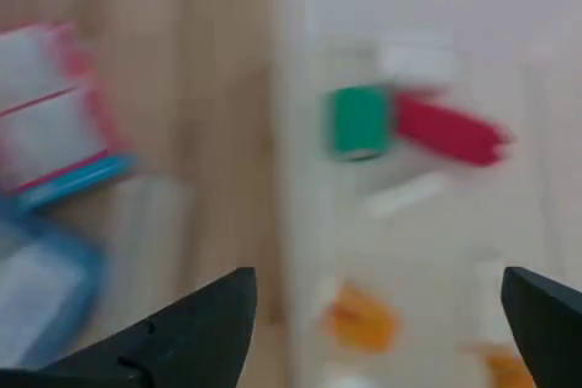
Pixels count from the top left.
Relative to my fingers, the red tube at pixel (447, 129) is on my right.
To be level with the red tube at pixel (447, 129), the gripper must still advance 10.5in.
